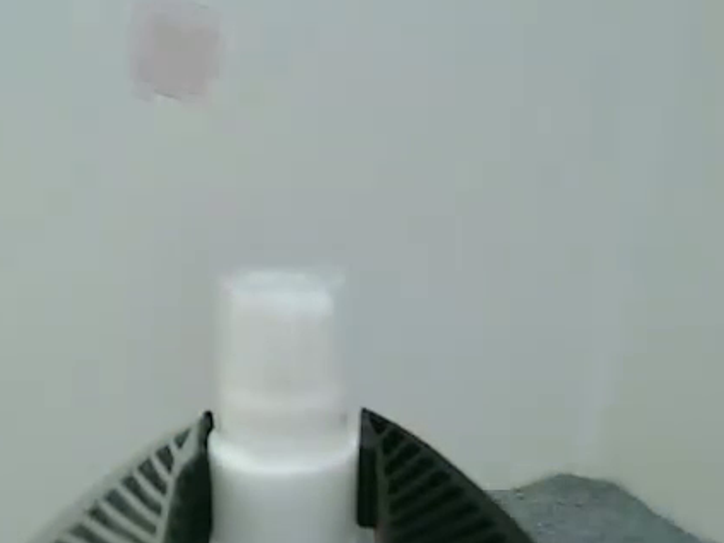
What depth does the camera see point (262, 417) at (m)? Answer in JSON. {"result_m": 0.115}
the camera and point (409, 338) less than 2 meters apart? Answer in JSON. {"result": true}
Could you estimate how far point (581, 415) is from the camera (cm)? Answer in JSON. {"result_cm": 84.9}
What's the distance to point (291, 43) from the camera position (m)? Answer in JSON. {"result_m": 0.563}
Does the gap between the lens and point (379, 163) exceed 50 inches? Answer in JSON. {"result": false}
